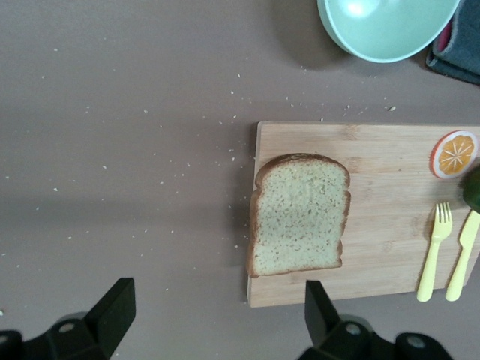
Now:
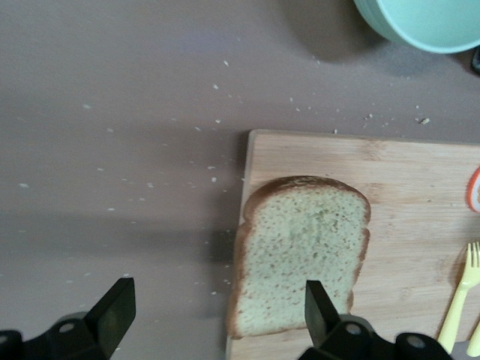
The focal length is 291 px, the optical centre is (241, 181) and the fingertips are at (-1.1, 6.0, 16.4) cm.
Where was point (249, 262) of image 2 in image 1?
[261, 217]
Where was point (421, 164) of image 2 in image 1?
[390, 141]
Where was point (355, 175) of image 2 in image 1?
[337, 151]
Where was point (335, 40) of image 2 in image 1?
[317, 53]
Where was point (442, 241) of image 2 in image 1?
[414, 202]
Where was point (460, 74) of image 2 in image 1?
[417, 71]
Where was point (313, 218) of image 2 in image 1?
[306, 184]
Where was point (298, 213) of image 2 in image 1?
[295, 180]
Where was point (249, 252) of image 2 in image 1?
[260, 209]
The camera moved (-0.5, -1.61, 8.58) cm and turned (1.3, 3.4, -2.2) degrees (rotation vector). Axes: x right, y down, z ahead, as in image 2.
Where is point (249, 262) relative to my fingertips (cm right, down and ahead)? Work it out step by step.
Same point in image 1: (261, 217)
Lens distortion: small
With the camera's turn undone = (261, 217) rotated by (-1.3, -3.4, 2.2) degrees = (242, 224)
Parallax in y = 224 - 262 = -38 px
Pixels from centre = 224 - 181 = 43 px
Depth = (focal length * move down - pixels from centre * move ahead) / parallax = (291 * (-1.61) - 43 * 8.58) / (-38) = (-468.51 - 368.94) / (-38) = -837.45 / (-38) = 22.0 cm
Right of the camera = (x - centre x) * depth / focal length = (249 - 241) * 22.0 / 291 = 0.6 cm
Down from the camera = (y - centre y) * depth / focal length = (262 - 181) * 22.0 / 291 = 6.1 cm
From the fingertips = (right, down, depth) - fingertips = (0.6, 6.1, 22.0) - (-1.1, 6.0, 16.4) = (1.7, 0.1, 5.6) cm
Would the fingertips close on that exact spot? no
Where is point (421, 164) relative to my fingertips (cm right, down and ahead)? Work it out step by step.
Same point in image 1: (390, 141)
Lens distortion: small
With the camera's turn undone = (390, 141) rotated by (-1.3, -3.4, 2.2) degrees = (370, 154)
Parallax in x = 370 - 421 = -51 px
Pixels from centre = 370 - 241 = 129 px
Depth = (focal length * move right - pixels from centre * move ahead) / parallax = (291 * (-0.5) - 129 * 8.58) / (-51) = (-145.5 - 1106.82) / (-51) = -1252.32 / (-51) = 24.6 cm
Right of the camera = (x - centre x) * depth / focal length = (421 - 241) * 24.6 / 291 = 15.2 cm
Down from the camera = (y - centre y) * depth / focal length = (164 - 181) * 24.6 / 291 = -1.4 cm
From the fingertips = (right, down, depth) - fingertips = (15.2, -1.4, 24.6) - (-1.1, 6.0, 16.4) = (16.3, -7.4, 8.2) cm
Would the fingertips close on that exact spot? no
